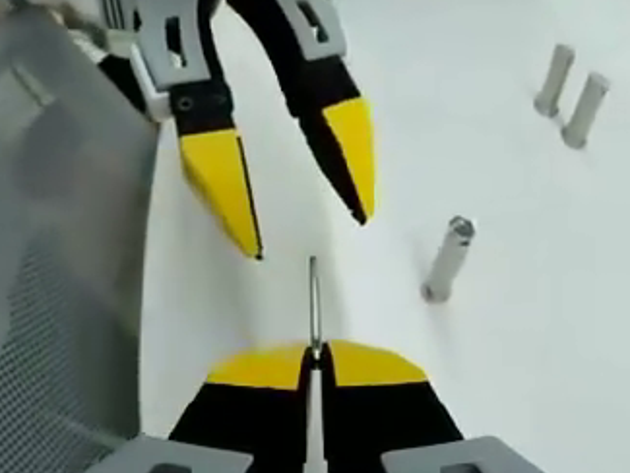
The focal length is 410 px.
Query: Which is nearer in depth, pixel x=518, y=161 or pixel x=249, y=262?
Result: That's pixel x=249, y=262.
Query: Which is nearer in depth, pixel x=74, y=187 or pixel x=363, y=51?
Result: That's pixel x=74, y=187.
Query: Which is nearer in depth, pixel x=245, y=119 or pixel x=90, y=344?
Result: That's pixel x=90, y=344.
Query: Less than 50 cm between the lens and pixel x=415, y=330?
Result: Yes.
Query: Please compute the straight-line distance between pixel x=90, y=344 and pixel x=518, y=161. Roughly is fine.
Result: The distance is about 32 cm.
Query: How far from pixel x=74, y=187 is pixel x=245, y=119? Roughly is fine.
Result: It's about 15 cm.
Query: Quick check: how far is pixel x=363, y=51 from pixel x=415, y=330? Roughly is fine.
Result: 29 cm or so.
